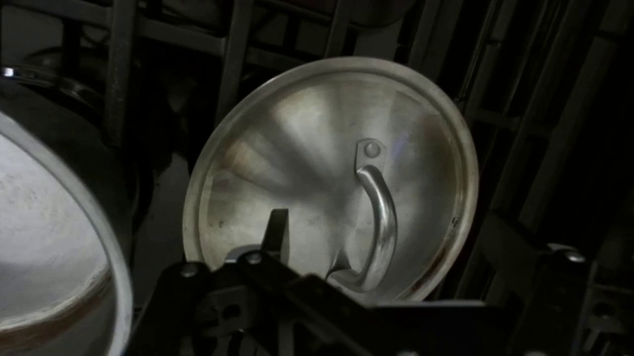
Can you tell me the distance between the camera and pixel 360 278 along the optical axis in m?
0.20

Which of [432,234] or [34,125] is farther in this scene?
[432,234]

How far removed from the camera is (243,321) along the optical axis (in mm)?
116

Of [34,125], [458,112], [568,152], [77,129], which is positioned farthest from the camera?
[568,152]

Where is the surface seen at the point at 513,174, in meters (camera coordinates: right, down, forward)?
(0.152, -0.005, 0.284)

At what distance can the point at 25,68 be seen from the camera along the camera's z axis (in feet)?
0.56

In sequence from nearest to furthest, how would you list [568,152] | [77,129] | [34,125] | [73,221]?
[34,125]
[77,129]
[73,221]
[568,152]

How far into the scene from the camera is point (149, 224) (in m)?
0.22

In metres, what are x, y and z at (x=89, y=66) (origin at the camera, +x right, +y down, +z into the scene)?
(-0.112, -0.056, 0.179)

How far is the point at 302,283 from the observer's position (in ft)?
0.31

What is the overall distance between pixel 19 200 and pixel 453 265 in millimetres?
291

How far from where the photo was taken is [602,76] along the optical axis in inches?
10.54

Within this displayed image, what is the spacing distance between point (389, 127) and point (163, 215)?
145 mm

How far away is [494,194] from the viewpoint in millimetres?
283

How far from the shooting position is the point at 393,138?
0.21 metres

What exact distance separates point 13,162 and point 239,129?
10.2cm

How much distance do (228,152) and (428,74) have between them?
0.438 ft

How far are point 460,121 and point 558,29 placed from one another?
102 millimetres

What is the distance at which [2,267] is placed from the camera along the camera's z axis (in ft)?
0.58

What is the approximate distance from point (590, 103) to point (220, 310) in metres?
0.30

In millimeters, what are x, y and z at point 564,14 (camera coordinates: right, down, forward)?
(166, -113, 246)

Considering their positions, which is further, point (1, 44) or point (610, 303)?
point (1, 44)

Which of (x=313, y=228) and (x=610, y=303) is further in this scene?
(x=313, y=228)
